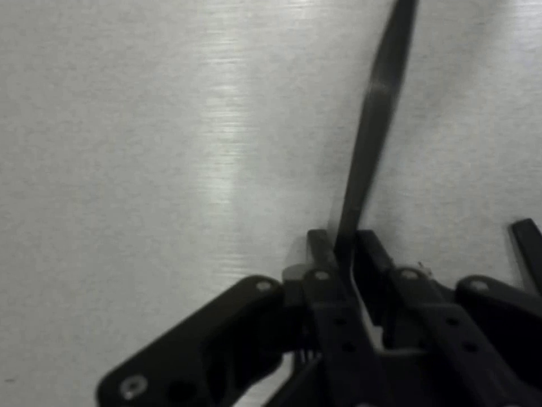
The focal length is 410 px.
d(the spot at (452,212), the spot at (137,72)) (millimetres): 147
farther target (the spot at (533,232), the spot at (31,90)): spot at (31,90)
the spot at (129,177) camera range (millimetres): 190
depth to the spot at (188,26) (millimetres): 176
